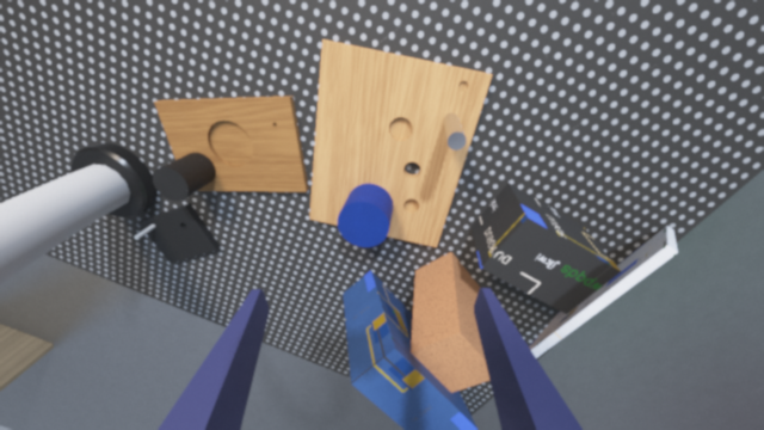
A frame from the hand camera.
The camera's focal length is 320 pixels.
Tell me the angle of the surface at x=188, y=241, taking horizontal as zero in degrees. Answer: 0
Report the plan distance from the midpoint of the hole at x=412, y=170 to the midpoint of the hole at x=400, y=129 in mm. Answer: 43
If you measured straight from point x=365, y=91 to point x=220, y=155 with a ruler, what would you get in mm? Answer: 180
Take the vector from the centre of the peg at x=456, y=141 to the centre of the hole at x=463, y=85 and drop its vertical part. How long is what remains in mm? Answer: 31
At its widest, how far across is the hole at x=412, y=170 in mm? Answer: 18
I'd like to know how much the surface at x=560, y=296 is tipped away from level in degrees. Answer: 0
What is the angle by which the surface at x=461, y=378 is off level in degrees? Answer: 0
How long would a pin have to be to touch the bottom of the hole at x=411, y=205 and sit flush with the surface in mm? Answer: 9
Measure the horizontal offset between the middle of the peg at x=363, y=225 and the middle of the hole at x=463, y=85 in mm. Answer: 150
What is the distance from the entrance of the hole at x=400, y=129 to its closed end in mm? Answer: 6
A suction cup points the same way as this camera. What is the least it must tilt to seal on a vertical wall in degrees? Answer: 60
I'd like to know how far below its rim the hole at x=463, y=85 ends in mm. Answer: 3
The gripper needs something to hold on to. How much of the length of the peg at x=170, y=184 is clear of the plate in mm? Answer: 47
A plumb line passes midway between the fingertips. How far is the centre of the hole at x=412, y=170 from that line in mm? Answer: 25
